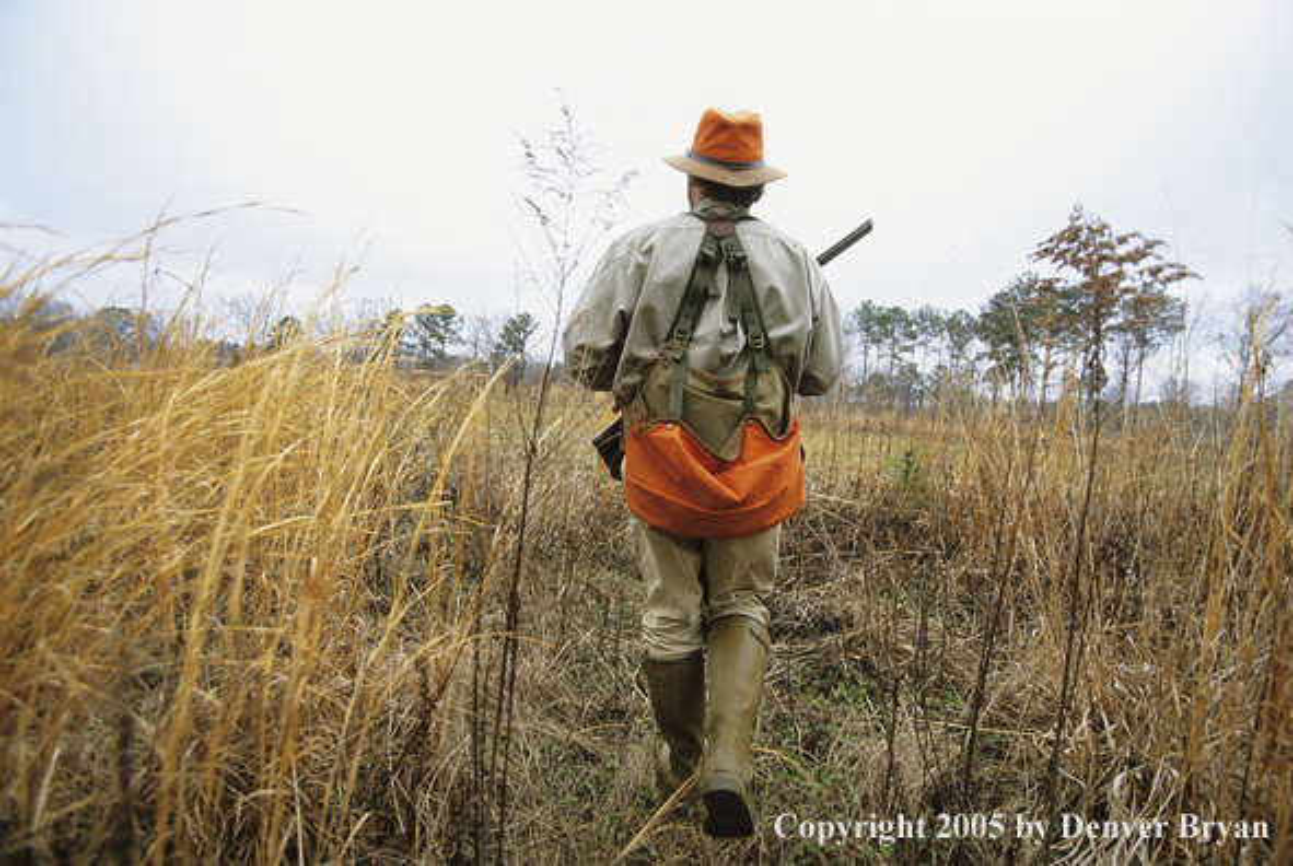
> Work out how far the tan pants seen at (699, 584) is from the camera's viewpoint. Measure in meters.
1.83 m.
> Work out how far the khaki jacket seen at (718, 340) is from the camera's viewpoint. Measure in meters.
1.75 m.
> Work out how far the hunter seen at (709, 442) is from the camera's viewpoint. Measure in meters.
1.71 m.
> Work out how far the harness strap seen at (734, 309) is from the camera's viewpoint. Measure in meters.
1.75 m.
